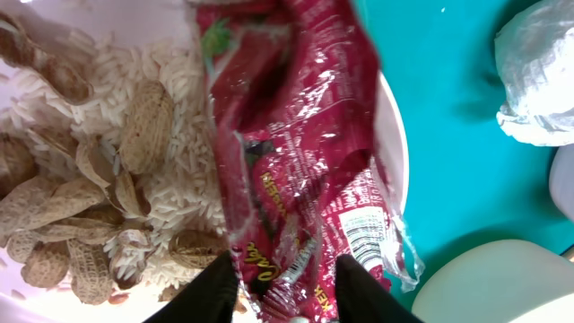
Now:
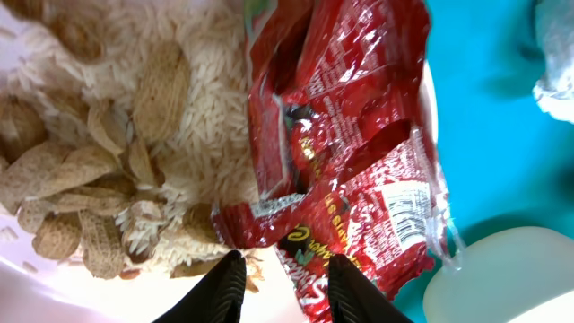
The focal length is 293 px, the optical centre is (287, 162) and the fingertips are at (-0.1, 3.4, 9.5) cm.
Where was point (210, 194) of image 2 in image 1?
[194, 220]
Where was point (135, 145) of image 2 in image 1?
[122, 178]
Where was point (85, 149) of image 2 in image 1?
[73, 182]
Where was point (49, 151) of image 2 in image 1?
[39, 186]
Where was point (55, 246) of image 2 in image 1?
[43, 274]
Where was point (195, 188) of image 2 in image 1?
[180, 216]
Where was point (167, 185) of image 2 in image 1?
[153, 213]
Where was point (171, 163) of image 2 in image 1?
[157, 193]
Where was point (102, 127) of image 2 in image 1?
[90, 163]
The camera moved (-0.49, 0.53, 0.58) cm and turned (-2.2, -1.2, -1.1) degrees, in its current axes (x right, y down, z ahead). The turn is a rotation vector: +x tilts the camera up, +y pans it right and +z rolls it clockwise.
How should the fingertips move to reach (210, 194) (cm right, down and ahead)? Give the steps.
Same point in image 1: (194, 220)
Lens distortion: small, but the shift is too small to rely on once the turn is undone
Depth ≈ 10.0 cm
Right of the camera = (x − centre x) × depth / focal length = (210 − 287) × 10.0 / 293 = -2.6 cm
Down from the camera = (y − centre y) × depth / focal length = (194 − 162) × 10.0 / 293 = 1.1 cm
Offset = (right, down, depth) − fingertips = (-2.6, 1.1, 10.0) − (-0.1, 3.4, 9.5) = (-2.5, -2.3, 0.5) cm
Between the fingers? no
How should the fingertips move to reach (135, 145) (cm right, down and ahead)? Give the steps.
Same point in image 1: (122, 178)
Lens distortion: small
Corrected for the turn = (122, 178) rotated by (2.2, 1.2, 1.1) degrees = (130, 164)
Disparity in y = 164 − 145 = 19 px
Pixels from centre = 164 − 162 = 2 px
Depth = (focal length × move down − pixels from centre × move ahead) / disparity = (293 × 0.53 − 2 × 0.58) / 19 = (155.29 − 1.16) / 19 = 154.13 / 19 = 8.1 cm
Right of the camera = (x − centre x) × depth / focal length = (135 − 287) × 8.1 / 293 = -4.2 cm
Down from the camera = (y − centre y) × depth / focal length = (145 − 162) × 8.1 / 293 = -0.5 cm
Offset = (right, down, depth) − fingertips = (-4.2, -0.5, 8.1) − (-0.1, 3.4, 9.5) = (-4.1, -3.9, -1.4) cm
Between the fingers? no
